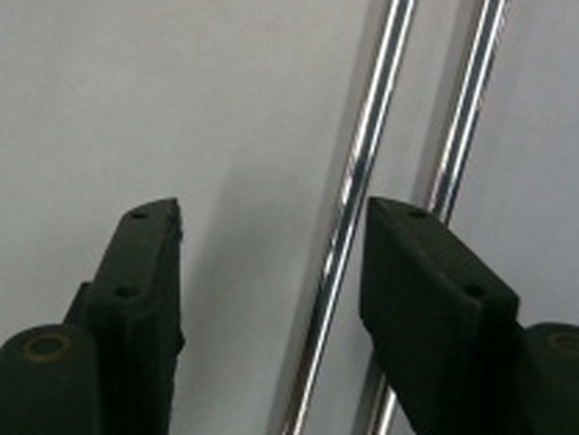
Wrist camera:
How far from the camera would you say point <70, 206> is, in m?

0.128

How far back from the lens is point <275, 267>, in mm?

132

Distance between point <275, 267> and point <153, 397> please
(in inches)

2.5

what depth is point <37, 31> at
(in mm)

125

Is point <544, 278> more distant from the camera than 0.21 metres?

no

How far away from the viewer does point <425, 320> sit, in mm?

83

